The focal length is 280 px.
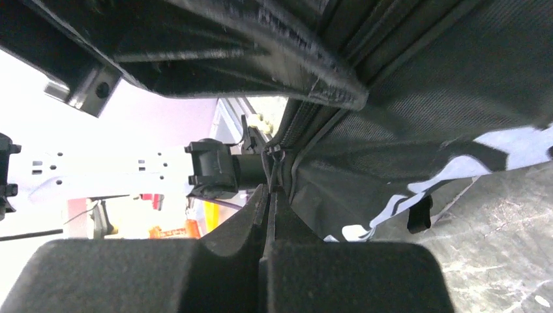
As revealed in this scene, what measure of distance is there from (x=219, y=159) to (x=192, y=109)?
0.336 m

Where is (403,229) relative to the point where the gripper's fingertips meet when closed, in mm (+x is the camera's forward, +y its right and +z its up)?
(139, 130, -58)

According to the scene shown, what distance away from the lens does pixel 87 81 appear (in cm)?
9.7

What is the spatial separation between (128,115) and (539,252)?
709 millimetres

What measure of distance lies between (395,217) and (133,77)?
277mm

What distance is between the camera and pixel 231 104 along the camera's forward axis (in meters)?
0.654

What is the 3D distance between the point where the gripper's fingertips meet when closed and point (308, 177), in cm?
2.2

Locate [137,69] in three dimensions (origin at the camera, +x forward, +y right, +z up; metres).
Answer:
(0.096, -0.049, 0.029)

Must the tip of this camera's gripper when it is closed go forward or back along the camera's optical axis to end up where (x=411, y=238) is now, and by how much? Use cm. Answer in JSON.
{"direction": "forward", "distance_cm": 13.2}

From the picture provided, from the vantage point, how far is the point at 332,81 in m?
0.083

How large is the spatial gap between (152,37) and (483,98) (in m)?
0.113

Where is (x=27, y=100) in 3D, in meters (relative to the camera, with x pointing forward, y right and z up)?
(0.529, -0.481, 0.104)

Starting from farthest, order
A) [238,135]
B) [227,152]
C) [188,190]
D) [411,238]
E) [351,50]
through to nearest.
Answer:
[238,135] > [227,152] > [188,190] > [411,238] > [351,50]

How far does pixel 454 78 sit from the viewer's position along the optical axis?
9.3cm

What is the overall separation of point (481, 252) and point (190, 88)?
254 millimetres

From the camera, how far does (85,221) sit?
0.831 m

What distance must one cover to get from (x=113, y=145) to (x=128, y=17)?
679 mm

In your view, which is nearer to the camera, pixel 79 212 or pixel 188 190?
pixel 188 190

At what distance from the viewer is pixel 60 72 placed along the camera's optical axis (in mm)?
91

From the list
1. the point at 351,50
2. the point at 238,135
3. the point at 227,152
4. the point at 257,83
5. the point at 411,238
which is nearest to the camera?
the point at 351,50

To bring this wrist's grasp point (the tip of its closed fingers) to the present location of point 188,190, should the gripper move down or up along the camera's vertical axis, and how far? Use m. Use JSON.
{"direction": "down", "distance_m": 0.031}

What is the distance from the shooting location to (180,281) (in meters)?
0.031

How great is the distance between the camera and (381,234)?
31.0 cm

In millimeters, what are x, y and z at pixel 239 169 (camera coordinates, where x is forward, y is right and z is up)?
(457, -69, -24)

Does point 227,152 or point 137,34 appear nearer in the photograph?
point 137,34

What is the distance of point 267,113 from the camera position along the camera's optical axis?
51.9cm

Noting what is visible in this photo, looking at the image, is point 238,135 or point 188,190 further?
point 238,135
